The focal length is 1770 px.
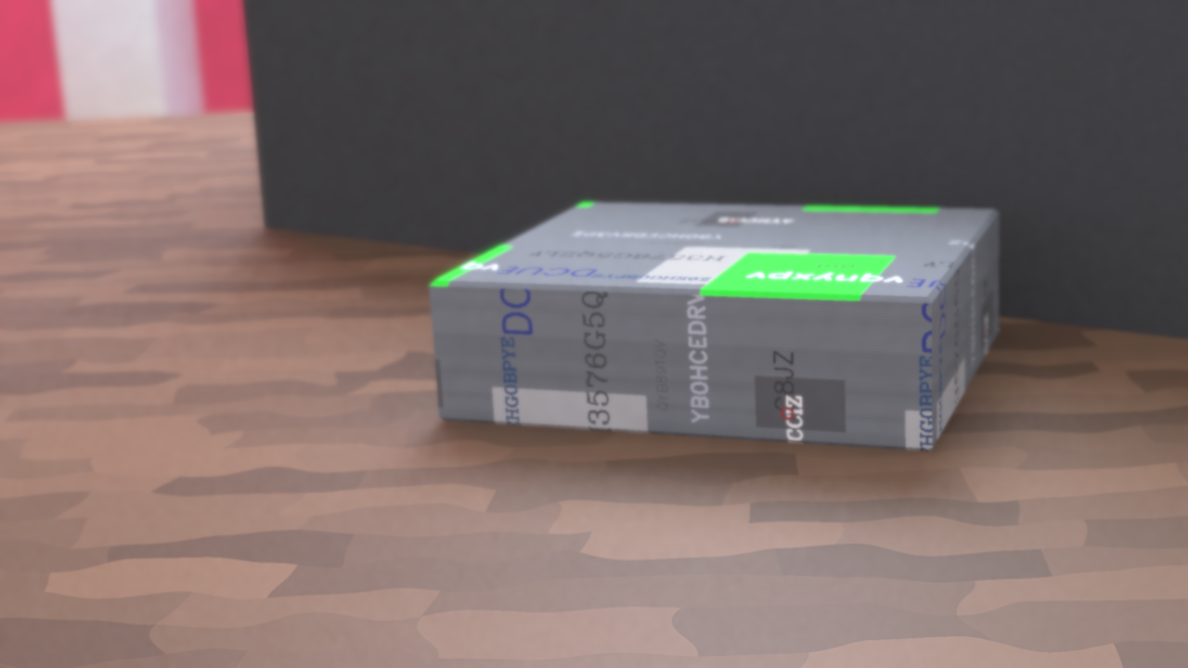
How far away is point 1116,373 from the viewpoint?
31.4cm

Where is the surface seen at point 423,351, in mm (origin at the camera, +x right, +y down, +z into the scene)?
(-34, 3, 354)

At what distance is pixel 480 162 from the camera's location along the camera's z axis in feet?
1.43

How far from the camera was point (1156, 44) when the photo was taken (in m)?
0.32

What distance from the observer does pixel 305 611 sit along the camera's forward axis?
22.9 cm

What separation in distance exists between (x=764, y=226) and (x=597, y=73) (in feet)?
0.30

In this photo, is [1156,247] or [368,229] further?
[368,229]

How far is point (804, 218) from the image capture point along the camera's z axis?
0.34 meters

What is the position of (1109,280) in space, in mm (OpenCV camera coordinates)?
(99, -10, 341)

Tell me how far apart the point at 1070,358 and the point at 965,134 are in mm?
54

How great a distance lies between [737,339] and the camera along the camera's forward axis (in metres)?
0.28

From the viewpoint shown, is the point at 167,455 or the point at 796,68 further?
the point at 796,68

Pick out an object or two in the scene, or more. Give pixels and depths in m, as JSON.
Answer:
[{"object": "box", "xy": [724, 323], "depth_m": 0.284}]

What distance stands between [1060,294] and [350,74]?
0.652 feet

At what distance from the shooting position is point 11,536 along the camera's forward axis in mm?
262

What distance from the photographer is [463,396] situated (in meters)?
0.30

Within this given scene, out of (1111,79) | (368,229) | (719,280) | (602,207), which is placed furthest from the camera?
(368,229)

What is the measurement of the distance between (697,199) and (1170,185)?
0.356ft
